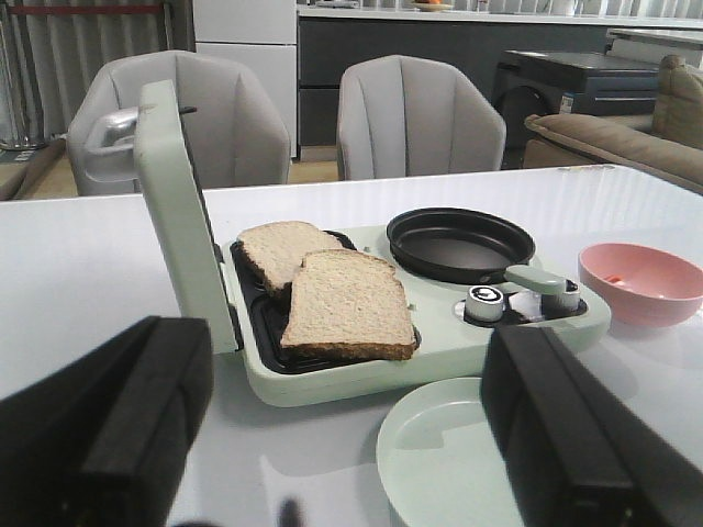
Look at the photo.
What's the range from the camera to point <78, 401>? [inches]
3 inches

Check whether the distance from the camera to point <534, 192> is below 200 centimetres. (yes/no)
Yes

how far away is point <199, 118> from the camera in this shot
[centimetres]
131 centimetres

